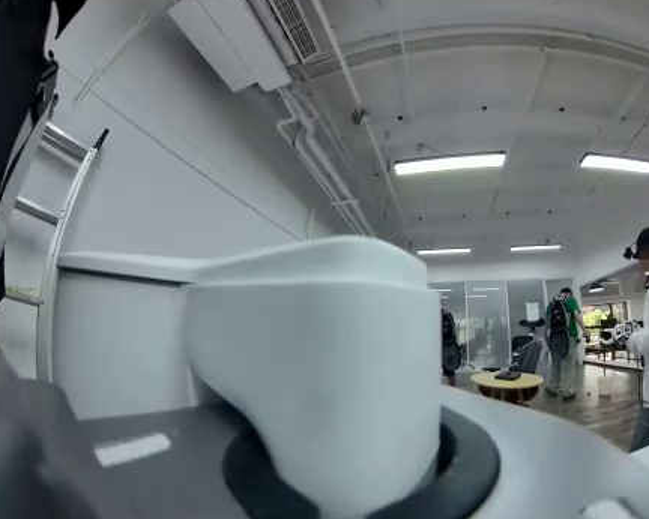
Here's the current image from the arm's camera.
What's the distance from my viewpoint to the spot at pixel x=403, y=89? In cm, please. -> 195.7 cm
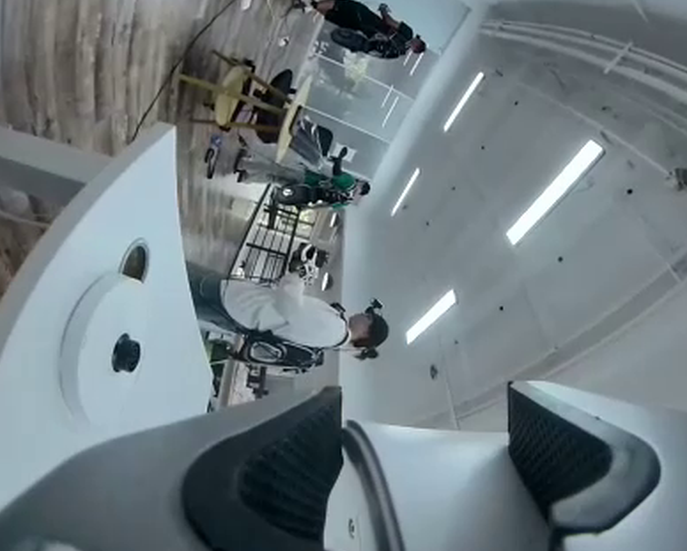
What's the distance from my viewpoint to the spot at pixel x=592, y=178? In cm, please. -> 189.1 cm
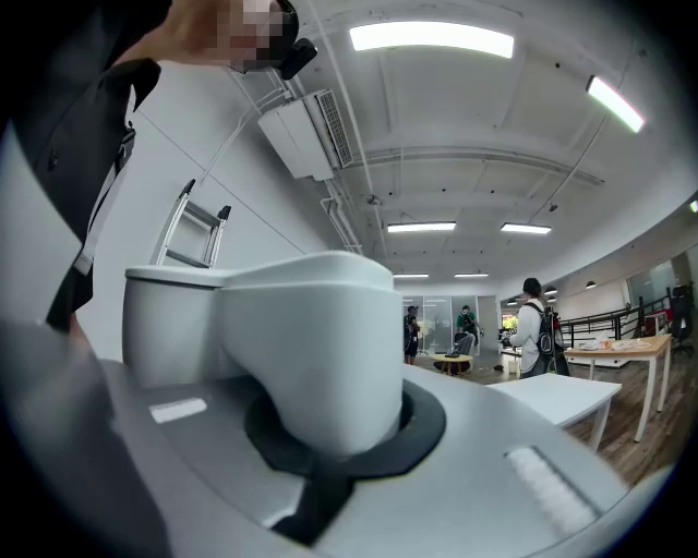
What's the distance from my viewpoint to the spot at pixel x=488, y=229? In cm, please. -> 347.3 cm
